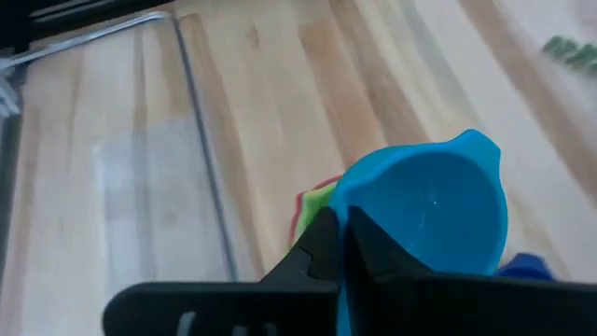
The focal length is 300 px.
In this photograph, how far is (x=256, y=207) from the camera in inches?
10.51

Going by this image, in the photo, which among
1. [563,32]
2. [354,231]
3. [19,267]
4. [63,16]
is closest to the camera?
[354,231]

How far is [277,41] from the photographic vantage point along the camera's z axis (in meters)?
0.335

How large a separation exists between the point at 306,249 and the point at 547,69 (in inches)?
13.11

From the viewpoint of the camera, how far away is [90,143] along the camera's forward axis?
310 mm

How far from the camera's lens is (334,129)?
0.287 meters

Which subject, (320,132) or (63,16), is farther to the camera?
(63,16)

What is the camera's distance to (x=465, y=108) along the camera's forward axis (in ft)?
0.914

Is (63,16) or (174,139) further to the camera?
(63,16)

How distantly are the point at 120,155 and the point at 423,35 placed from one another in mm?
334

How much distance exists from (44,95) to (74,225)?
0.562ft

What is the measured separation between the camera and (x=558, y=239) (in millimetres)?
230

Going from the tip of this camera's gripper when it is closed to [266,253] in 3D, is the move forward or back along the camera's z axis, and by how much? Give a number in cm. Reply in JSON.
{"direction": "forward", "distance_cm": 14.2}

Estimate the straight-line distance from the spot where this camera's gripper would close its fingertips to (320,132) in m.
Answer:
0.187

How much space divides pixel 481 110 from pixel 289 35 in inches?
8.37

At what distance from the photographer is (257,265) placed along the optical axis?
24.8 cm

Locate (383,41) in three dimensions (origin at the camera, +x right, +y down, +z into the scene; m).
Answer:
(0.086, -0.136, 0.318)

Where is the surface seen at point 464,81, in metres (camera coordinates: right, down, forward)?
(0.156, -0.086, 0.289)

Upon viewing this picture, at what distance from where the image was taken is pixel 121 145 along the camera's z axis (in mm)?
305

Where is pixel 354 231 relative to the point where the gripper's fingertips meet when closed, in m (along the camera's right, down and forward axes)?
(0.004, -0.002, -0.027)

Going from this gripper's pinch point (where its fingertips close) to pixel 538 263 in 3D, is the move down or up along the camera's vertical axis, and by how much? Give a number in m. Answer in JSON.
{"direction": "down", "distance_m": 0.045}

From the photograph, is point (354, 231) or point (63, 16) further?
point (63, 16)

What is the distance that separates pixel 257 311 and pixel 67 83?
42.5 centimetres

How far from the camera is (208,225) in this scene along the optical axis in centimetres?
26.4

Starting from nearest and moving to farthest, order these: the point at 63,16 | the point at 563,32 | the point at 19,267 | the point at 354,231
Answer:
the point at 354,231, the point at 19,267, the point at 563,32, the point at 63,16

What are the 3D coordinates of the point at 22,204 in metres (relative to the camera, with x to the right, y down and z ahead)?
(-0.272, 0.033, 0.290)

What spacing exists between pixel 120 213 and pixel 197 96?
0.449ft
